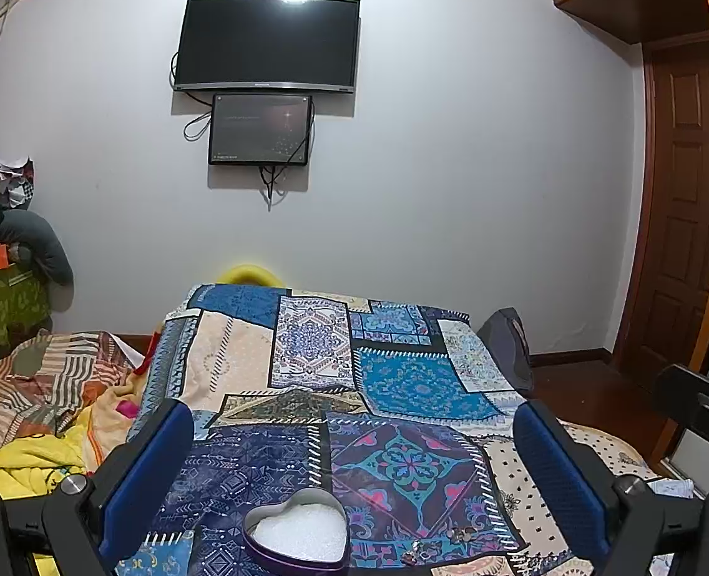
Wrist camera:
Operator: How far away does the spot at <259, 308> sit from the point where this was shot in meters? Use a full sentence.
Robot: From the viewpoint of this photo, the spot at <259, 308> is 0.88 m away.
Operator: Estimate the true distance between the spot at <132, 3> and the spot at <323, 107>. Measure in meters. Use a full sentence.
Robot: The vector from the spot at <132, 3> to the spot at <323, 107> has a length of 1.07 m.
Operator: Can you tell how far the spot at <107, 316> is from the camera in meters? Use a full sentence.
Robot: The distance between the lens and the spot at <107, 316> is 1.51 m.
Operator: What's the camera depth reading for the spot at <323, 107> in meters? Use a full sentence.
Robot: Measured from the camera, the spot at <323, 107> is 1.44 m away.
